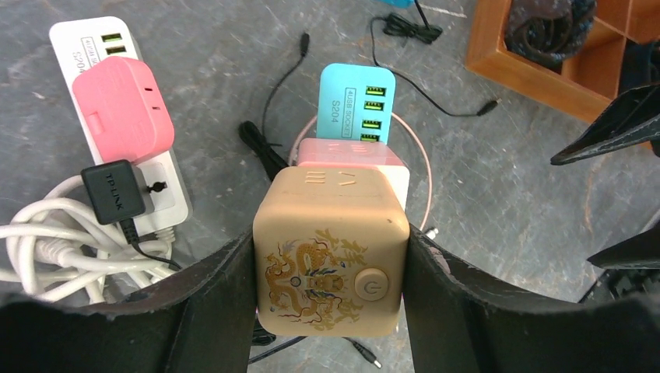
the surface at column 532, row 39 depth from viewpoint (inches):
13
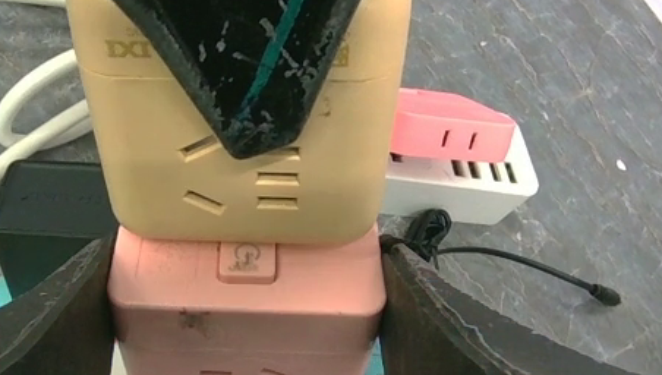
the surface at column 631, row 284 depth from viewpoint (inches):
14
